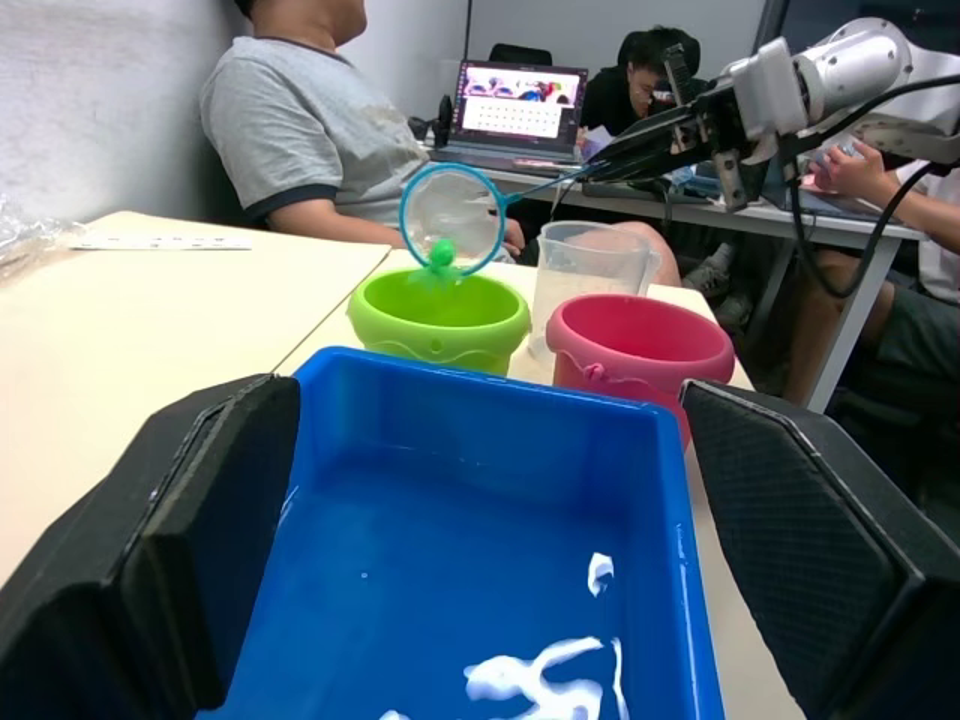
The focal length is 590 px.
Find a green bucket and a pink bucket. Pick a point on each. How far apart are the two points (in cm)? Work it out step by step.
Green bucket: pixel (392, 300), depth ≈ 41.3 cm
Pink bucket: pixel (651, 338), depth ≈ 42.0 cm
Offset across the image ≈ 18.5 cm
Depth offset = 42.0 - 41.3 = 0.7 cm
Straight-line distance = √(offset across the image² + depth offset²) = √(18.5² + 0.7²) = 18.5 cm
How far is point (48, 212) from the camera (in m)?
0.655
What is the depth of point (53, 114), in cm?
65.1
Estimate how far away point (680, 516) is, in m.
0.246
